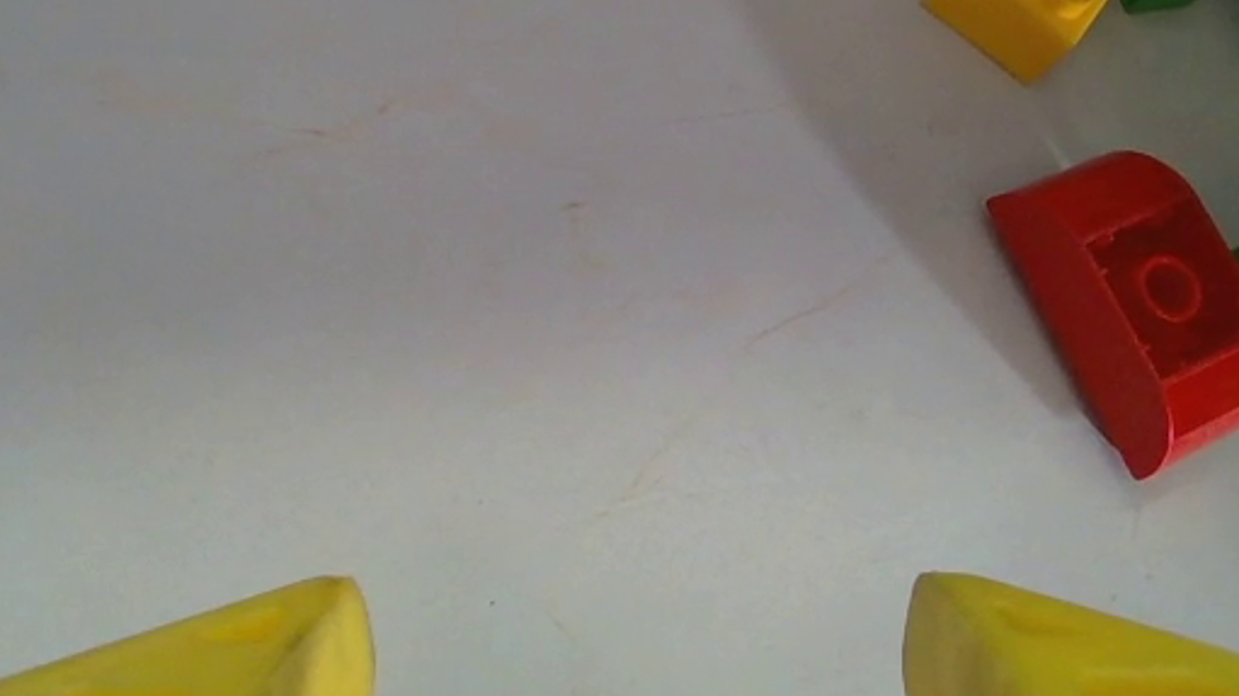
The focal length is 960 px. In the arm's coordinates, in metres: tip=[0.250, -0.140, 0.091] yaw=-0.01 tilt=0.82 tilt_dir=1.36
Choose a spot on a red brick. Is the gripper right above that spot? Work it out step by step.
Red brick: at (1143, 309)
Spot straight below the gripper: (545, 623)
Offset right in the picture: about 0.110 m
Offset up in the picture: about 0.054 m
Picture right, in the arm's axes = (cos(yaw), sin(yaw)) = (cos(-0.01), sin(-0.01)) = (1.000, -0.010)
Picture up, in the arm's axes = (-sin(yaw), cos(yaw)) = (0.010, 1.000)
Move = offset right * picture right + offset up * picture up = 0.110 * (1.000, -0.010) + 0.054 * (0.010, 1.000) = (0.111, 0.053) m
New position = tip + move = (0.250, -0.140) + (0.111, 0.053) = (0.361, -0.087) m
Distance to move = sqrt(0.111^2 + 0.053^2) = 0.123 m
Lined up (within 0.02 m)? 0.123 >= 0.02, so no
